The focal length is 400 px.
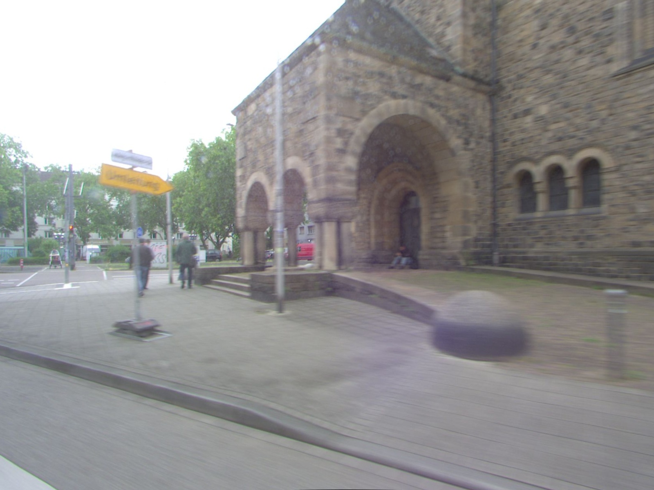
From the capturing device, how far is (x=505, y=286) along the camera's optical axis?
10277 millimetres

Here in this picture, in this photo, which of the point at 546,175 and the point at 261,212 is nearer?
the point at 546,175

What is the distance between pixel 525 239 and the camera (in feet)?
43.5

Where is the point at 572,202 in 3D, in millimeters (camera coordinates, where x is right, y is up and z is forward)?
(7547, 1249, 12058)

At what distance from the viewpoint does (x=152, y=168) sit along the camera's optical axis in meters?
7.02

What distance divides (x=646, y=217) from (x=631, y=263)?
1246 mm

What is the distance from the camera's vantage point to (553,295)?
8.92 m

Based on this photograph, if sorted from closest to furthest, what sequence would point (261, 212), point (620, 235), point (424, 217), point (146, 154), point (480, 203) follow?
point (146, 154) < point (620, 235) < point (480, 203) < point (424, 217) < point (261, 212)

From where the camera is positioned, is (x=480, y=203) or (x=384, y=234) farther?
(x=384, y=234)

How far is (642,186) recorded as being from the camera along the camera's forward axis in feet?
34.0

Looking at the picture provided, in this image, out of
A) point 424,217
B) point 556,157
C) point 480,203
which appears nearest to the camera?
point 556,157

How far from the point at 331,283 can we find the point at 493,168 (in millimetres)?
7789

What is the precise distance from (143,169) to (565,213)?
11.9 metres

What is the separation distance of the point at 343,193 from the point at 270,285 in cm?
317

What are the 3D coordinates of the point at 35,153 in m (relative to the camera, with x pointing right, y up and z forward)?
(-56.72, 17.21, 81.21)

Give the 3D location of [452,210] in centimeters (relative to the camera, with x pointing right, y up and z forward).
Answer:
(437, 116, 1381)

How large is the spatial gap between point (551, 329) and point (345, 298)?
16.2 ft

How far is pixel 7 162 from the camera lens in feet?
238

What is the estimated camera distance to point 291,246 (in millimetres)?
13733

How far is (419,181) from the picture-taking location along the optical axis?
15297 mm

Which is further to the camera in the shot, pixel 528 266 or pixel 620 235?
pixel 528 266

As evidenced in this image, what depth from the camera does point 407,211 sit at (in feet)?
56.4

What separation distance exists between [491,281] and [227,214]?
175 ft
